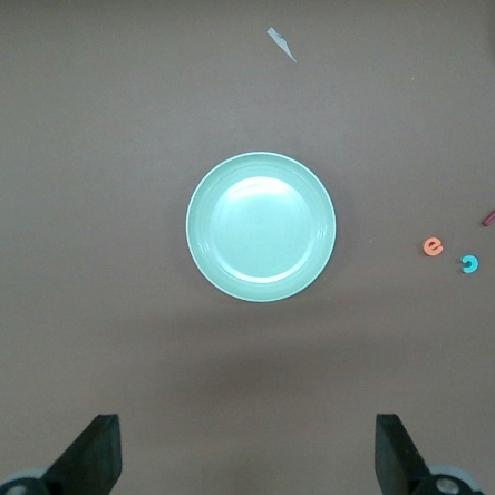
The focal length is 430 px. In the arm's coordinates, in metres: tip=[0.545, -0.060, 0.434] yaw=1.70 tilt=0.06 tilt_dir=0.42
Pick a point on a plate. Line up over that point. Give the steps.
Plate: pixel (262, 213)
Going straight down, the gripper lands at: (263, 259)
Gap right in the picture: about 0.000 m
Gap up in the picture: about 0.064 m
Picture right, in the arm's axes = (cos(yaw), sin(yaw)) = (cos(1.70), sin(1.70)) = (-0.129, 0.992)
Picture up, in the arm's axes = (-sin(yaw), cos(yaw)) = (-0.992, -0.129)
Move = gap right * picture right + gap up * picture up = 0.000 * (-0.129, 0.992) + 0.064 * (-0.992, -0.129) = (-0.063, -0.008) m
Target = tip + move = (0.545, -0.060) + (-0.063, -0.008) = (0.482, -0.068) m
Length of the move = sqrt((-0.063)^2 + (-0.008)^2) = 0.064 m
Lined up before moving (within 0.02 m)? 0.064 >= 0.02, so no
